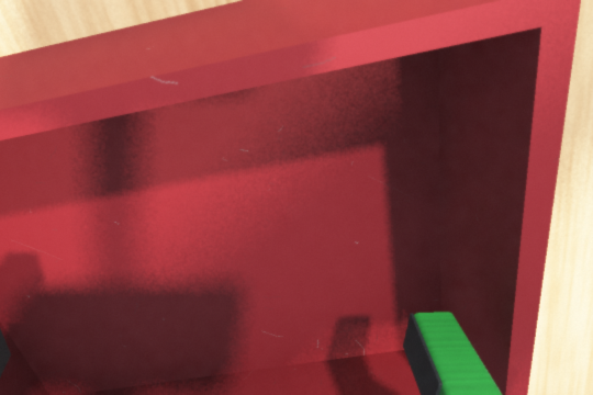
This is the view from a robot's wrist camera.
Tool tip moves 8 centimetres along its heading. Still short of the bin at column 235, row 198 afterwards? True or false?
false
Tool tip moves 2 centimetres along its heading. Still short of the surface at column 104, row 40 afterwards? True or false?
true
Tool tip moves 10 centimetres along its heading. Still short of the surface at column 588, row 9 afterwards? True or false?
false
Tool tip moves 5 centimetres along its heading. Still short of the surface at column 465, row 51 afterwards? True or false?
false
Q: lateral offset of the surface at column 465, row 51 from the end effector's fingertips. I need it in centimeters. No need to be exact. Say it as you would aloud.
six centimetres to the right
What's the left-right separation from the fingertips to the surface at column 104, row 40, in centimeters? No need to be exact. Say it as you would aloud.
two centimetres to the left
